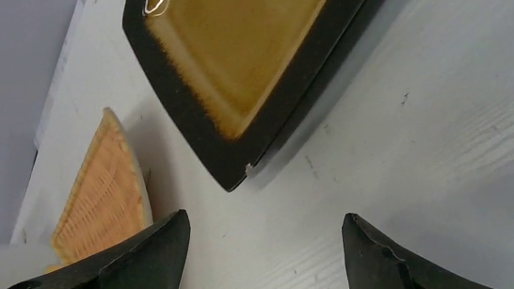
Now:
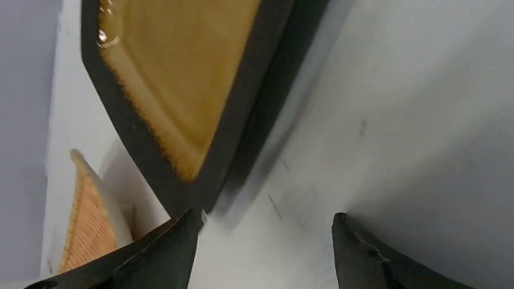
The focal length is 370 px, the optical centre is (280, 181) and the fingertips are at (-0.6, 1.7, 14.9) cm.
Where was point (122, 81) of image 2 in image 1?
[166, 49]
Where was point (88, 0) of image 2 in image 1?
out of view
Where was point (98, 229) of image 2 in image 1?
[104, 193]
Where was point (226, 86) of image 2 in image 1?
[280, 58]
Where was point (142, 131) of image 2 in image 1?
[186, 94]
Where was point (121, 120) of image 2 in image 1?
[163, 84]
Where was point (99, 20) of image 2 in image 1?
out of view
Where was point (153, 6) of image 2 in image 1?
out of view
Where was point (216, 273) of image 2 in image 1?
[239, 229]
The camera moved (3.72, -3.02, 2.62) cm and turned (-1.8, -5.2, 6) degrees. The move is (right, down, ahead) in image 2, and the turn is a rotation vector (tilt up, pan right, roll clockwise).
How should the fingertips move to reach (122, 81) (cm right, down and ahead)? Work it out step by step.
In image 1: (166, 49)
Lens distortion: small
With the camera's turn undone = (166, 49) rotated by (1.8, 5.2, -6) degrees = (187, 50)
Parallax in x = 187 - 122 = 65 px
Pixels from centre = 187 - 280 = -93 px
Depth = (focal length * move right - pixels from centre * move ahead) / parallax = (370 * 3.72 - (-93) * 2.62) / 65 = (1376.4 - (-243.66)) / 65 = 1620.06 / 65 = 24.9 cm
Right of the camera = (x - centre x) * depth / focal length = (122 - 280) * 24.9 / 370 = -10.6 cm
Down from the camera = (y - centre y) * depth / focal length = (81 - 181) * 24.9 / 370 = -6.7 cm
From the fingertips = (right, down, depth) - fingertips = (-10.6, -6.7, 24.9) - (-0.6, 1.7, 14.9) = (-10.0, -8.4, 10.0) cm
Between the fingers? no
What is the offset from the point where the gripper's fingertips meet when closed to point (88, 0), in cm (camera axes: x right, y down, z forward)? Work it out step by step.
In image 1: out of view, so can't triangulate
Estimated depth ~ 26.2 cm
Right of the camera ~ -13.8 cm
Down from the camera ~ -13.0 cm
From the fingertips = (right, down, depth) - fingertips = (-13.8, -13.0, 26.2) - (-0.6, 1.7, 14.9) = (-13.2, -14.7, 11.3) cm
Between the fingers? no
